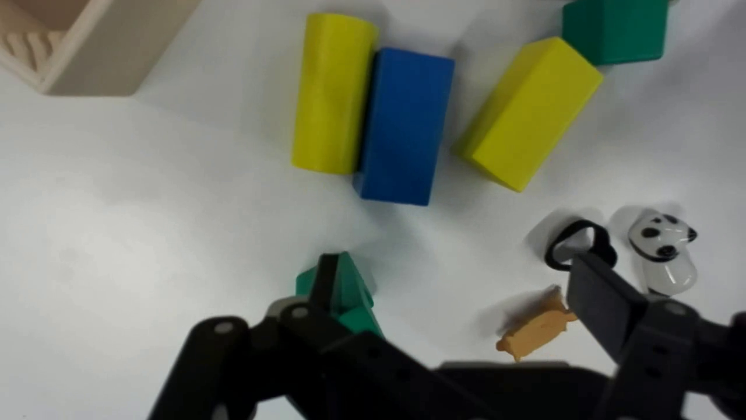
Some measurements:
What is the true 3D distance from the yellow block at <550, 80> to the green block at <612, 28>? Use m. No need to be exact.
0.03 m
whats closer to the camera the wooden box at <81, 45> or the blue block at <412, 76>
The wooden box
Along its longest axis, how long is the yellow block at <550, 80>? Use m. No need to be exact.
0.06 m
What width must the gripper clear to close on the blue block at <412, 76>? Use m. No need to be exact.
0.03 m
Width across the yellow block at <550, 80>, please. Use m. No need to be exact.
0.04 m
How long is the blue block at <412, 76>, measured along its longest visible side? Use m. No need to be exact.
0.06 m
